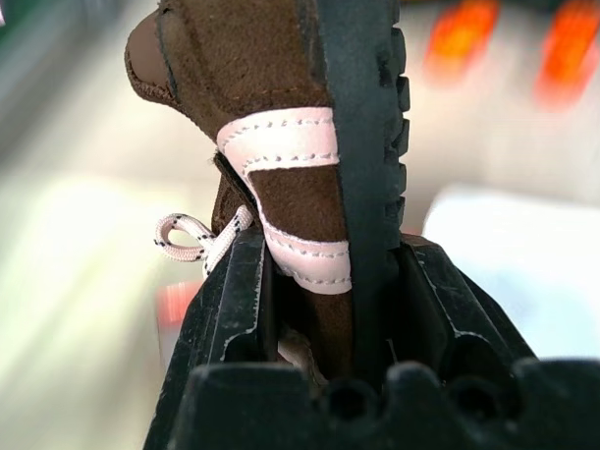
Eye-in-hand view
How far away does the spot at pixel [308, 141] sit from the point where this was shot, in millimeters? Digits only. 62
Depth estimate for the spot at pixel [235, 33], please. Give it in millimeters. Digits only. 61
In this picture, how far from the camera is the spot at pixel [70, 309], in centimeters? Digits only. 26.3
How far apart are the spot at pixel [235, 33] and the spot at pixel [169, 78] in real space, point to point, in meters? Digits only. 0.016
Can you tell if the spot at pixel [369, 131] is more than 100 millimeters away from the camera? No
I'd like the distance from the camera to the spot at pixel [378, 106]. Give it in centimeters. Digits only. 6.2
